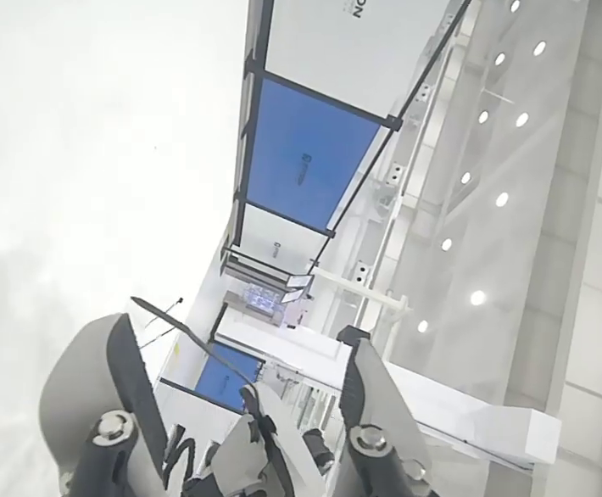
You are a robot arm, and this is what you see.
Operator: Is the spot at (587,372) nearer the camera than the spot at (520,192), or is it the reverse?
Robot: Weighing the spot at (587,372) against the spot at (520,192) for camera distance, the nearer is the spot at (587,372).
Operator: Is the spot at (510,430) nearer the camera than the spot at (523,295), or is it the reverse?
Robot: Weighing the spot at (510,430) against the spot at (523,295) for camera distance, the nearer is the spot at (510,430).
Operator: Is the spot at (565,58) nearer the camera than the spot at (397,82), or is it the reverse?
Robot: Weighing the spot at (565,58) against the spot at (397,82) for camera distance, the nearer is the spot at (397,82).
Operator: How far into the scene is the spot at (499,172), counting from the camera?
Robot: The distance from the camera to the spot at (499,172) comes out to 18.0 feet.
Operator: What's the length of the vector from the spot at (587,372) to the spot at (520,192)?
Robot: From the spot at (587,372) to the spot at (520,192) it is 7.3 feet.
